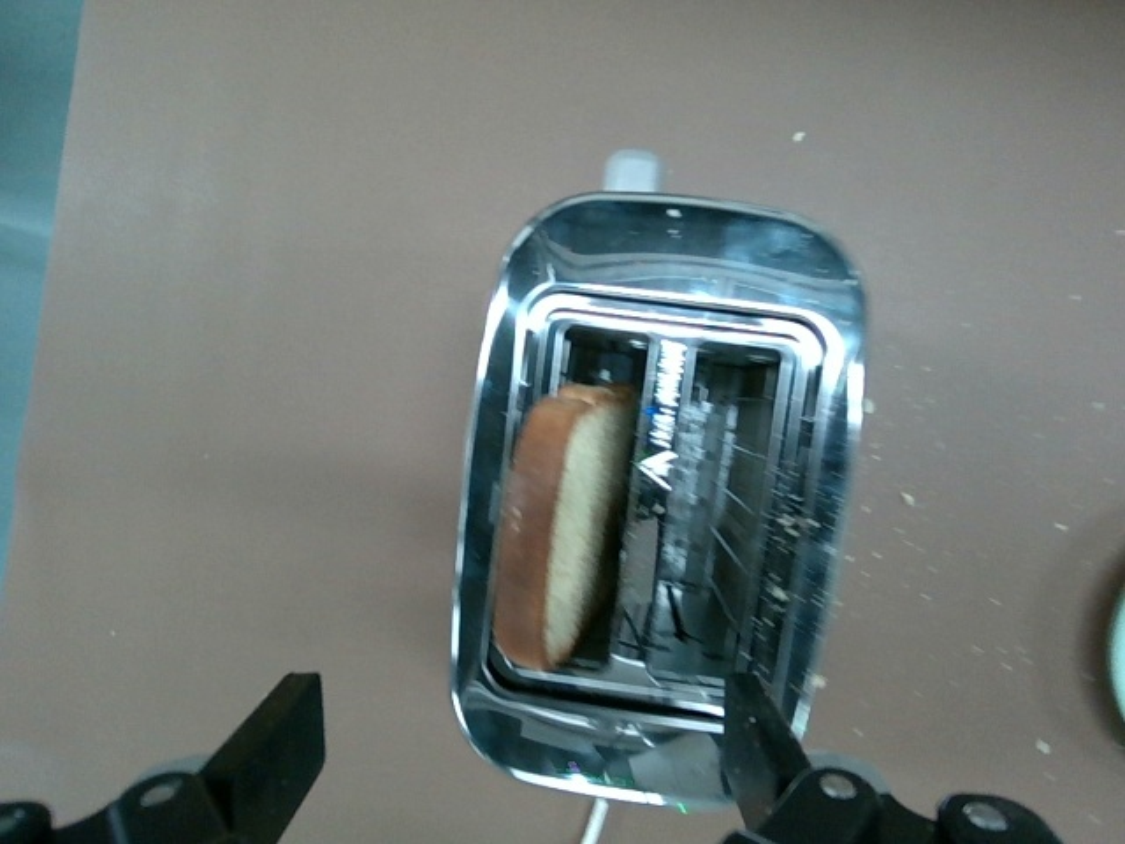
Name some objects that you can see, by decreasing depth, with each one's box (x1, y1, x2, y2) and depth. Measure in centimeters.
- silver toaster: [452, 190, 865, 811]; 26.2 cm
- bread slice: [494, 385, 636, 670]; 23.1 cm

